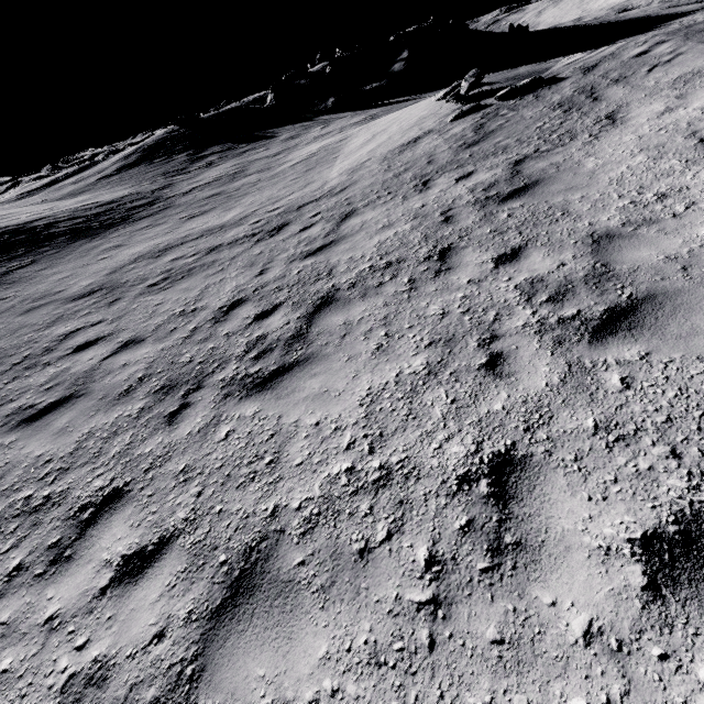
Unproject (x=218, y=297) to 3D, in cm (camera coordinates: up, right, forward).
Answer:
(116, -284, 748)

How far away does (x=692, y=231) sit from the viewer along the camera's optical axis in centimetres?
445

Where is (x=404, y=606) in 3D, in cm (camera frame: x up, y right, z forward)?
(-170, 35, 235)

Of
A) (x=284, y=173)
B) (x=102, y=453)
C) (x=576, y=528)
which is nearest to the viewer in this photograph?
(x=576, y=528)

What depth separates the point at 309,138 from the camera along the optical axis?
74.7ft

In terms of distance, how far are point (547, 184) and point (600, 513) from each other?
20.9 feet

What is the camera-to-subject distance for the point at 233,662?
2.39 m

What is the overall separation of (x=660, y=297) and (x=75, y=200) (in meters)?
28.9

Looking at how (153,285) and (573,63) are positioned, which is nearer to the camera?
(153,285)

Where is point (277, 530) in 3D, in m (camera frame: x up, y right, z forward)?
(-1.54, -0.64, 3.04)

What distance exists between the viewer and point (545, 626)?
2.07 meters

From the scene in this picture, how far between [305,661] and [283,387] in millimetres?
2831

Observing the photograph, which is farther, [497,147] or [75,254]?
[75,254]

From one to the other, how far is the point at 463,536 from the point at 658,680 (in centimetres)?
112

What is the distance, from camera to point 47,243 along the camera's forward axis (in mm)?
14820

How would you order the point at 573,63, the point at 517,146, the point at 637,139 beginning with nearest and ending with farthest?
1. the point at 637,139
2. the point at 517,146
3. the point at 573,63

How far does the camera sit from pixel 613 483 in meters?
2.55

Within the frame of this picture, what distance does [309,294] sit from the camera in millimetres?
6383

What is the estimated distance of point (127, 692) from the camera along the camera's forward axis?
8.00 feet

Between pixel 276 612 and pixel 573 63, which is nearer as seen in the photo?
pixel 276 612

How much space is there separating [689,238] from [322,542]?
18.2ft

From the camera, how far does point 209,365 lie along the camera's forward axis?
5.55 meters

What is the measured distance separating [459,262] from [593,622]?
467cm
